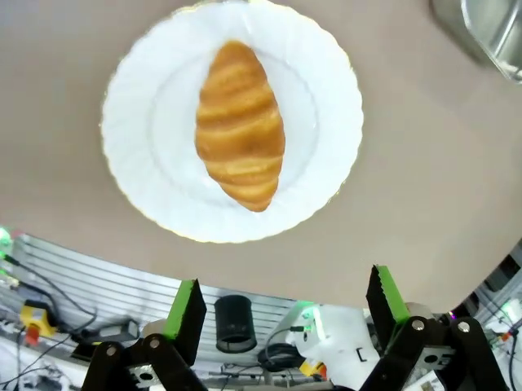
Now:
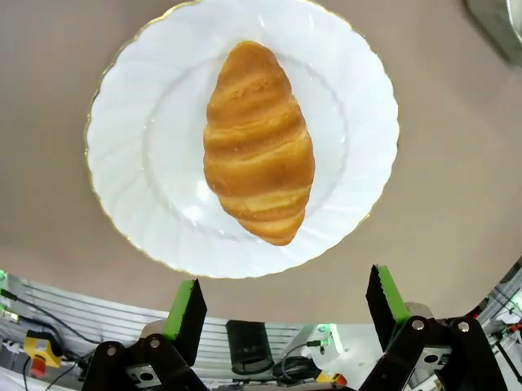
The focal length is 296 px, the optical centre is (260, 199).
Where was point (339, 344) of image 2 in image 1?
[321, 331]
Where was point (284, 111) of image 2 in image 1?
[258, 94]
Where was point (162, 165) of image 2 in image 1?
[162, 136]
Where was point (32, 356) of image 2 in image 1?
[27, 324]
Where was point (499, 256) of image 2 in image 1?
[478, 253]
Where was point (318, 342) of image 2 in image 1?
[301, 328]
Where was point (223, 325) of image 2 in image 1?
[212, 303]
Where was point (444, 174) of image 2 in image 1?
[412, 163]
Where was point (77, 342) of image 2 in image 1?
[71, 314]
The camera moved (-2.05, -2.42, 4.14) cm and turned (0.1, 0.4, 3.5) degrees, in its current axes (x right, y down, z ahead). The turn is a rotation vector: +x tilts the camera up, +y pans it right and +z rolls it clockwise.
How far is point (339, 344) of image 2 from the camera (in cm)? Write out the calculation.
Match in image 1: (321, 331)
Lens distortion: too large to triangulate
Depth ≈ 55.7 cm
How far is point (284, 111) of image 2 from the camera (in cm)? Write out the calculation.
Match in image 1: (258, 94)
Lens distortion: too large to triangulate
Depth ≈ 16.0 cm
